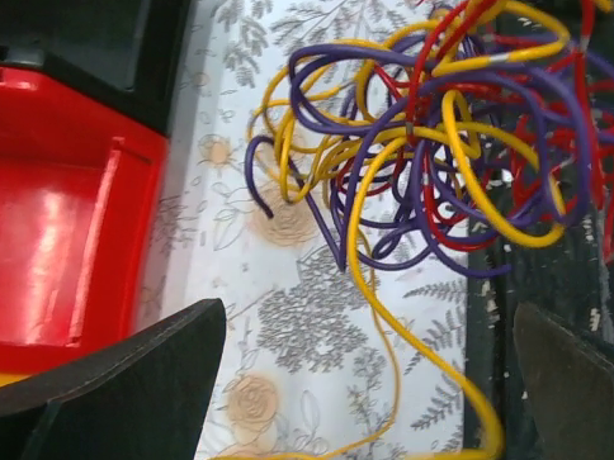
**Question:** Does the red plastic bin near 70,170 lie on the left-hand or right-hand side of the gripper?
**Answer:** left

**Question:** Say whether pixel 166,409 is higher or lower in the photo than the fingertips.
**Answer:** lower

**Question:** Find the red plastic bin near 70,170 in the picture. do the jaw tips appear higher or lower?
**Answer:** lower

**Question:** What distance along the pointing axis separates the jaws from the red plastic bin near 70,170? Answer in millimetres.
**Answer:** 123 mm

